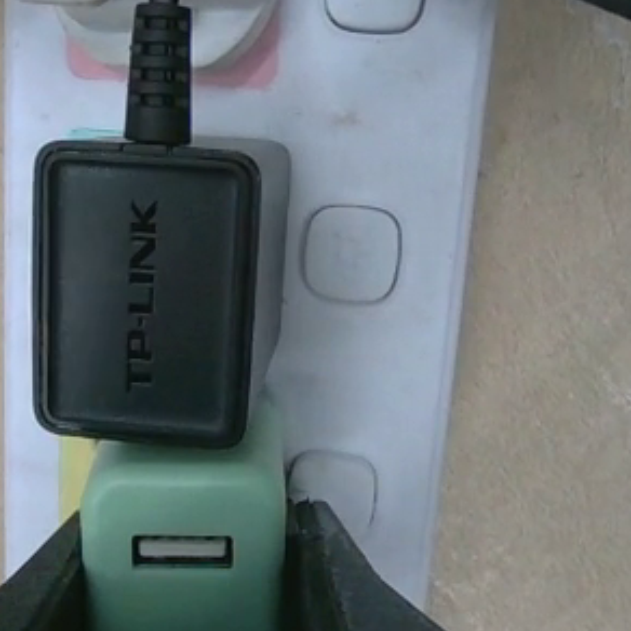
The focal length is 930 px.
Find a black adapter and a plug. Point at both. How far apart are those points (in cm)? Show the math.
Black adapter: pixel (158, 219), depth ≈ 10.5 cm
Plug: pixel (184, 515), depth ≈ 11.5 cm
Difference in the image plane ≈ 3.5 cm
Depth difference = 11.5 − 10.5 = 1.0 cm
Distance = √(difference in the image plane² + depth difference²) = √(3.5² + 1.0²) = 3.6 cm
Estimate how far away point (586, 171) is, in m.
0.171
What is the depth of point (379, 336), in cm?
15.8
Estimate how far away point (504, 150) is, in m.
0.172
